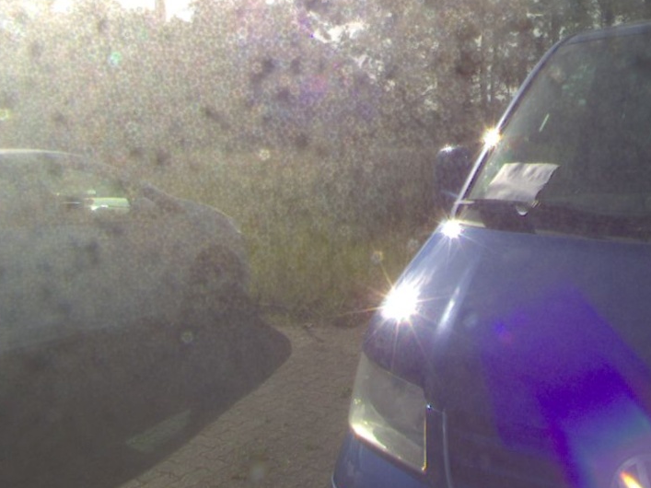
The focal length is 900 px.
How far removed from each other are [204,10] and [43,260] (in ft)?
188

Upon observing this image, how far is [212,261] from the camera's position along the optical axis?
728 centimetres

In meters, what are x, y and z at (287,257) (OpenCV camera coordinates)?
(-0.35, 0.11, 8.64)

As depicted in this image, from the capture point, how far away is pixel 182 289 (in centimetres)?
701

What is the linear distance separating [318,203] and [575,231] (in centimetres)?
883

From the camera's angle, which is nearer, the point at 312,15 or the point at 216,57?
the point at 312,15

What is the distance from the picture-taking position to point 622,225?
7.79 ft

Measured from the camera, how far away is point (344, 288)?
7.83 m

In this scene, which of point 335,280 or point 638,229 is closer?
point 638,229

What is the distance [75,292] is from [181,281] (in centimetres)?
96

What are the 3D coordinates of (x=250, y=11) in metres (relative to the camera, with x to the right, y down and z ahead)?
(-5.30, -15.90, 63.66)

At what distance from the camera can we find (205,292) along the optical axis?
7.19 metres

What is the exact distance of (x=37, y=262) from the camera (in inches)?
235

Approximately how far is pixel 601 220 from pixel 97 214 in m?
4.82

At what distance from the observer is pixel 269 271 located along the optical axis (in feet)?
27.7

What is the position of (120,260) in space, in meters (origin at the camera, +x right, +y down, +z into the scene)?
(-1.43, 0.10, 6.50)

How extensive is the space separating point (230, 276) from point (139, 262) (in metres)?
0.97

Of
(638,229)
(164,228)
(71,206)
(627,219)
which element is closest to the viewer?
(638,229)

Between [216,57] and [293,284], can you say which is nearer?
[293,284]

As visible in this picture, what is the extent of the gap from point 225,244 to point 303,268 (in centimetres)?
138

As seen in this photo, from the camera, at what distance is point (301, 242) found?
9.66 meters

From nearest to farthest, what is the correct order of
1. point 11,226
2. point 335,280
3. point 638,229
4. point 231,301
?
point 638,229 < point 11,226 < point 231,301 < point 335,280

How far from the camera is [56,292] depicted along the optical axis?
6.09 metres
